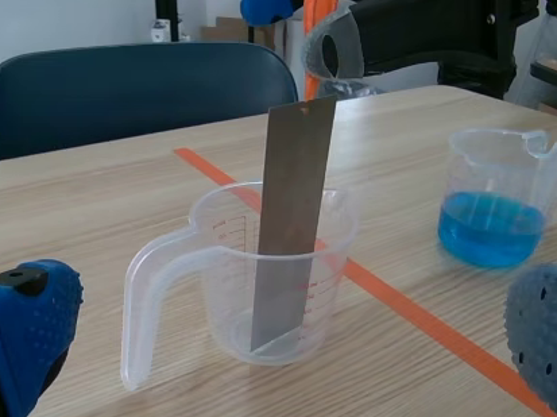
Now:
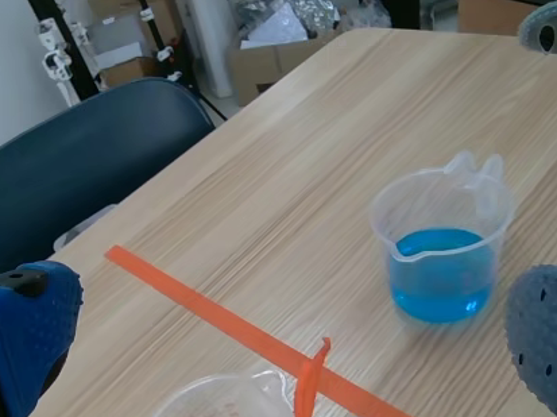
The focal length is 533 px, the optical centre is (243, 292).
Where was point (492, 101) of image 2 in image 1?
out of view
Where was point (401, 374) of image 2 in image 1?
[431, 288]
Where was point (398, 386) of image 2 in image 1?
[426, 294]
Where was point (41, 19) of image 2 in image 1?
[159, 17]
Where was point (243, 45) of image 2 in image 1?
hidden
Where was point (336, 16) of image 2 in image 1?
hidden
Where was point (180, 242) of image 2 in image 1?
[247, 161]
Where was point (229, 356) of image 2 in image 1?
hidden
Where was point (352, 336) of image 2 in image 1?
[391, 254]
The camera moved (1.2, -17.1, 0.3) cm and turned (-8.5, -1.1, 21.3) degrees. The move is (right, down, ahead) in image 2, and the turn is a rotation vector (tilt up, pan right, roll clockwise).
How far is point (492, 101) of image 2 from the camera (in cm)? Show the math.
In image 1: out of view, so can't triangulate
Estimated depth ≈ 58.1 cm
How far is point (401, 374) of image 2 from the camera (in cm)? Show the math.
In image 1: (431, 288)
Lens distortion: small
With the camera's turn undone = (431, 288) rotated by (8.5, 1.1, -21.3) degrees = (417, 137)
Parallax in y = 137 − 374 = -237 px
Pixels from centre = 137 − 292 = -155 px
Depth = (focal length × move down − pixels from centre × move ahead) / parallax = (533 × (-17.1) − (-155) × 0.3) / (-237) = (-9114.3 − (-46.5)) / (-237) = -9067.8 / (-237) = 38.3 cm
